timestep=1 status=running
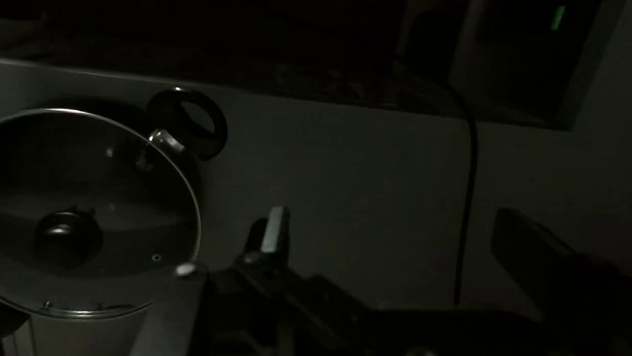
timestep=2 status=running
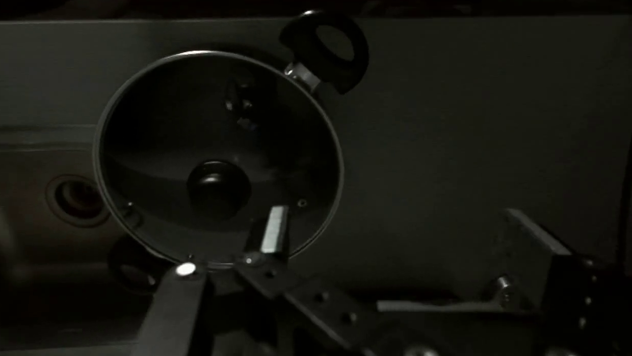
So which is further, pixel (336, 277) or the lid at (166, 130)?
pixel (336, 277)
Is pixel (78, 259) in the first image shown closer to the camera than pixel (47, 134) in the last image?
yes
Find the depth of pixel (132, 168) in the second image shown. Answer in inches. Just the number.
17.0
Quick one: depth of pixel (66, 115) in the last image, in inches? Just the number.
17.8
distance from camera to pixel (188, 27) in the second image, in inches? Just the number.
16.3
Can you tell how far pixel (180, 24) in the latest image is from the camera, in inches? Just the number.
16.2
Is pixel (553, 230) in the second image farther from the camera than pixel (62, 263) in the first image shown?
yes
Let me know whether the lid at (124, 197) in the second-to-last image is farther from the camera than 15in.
yes
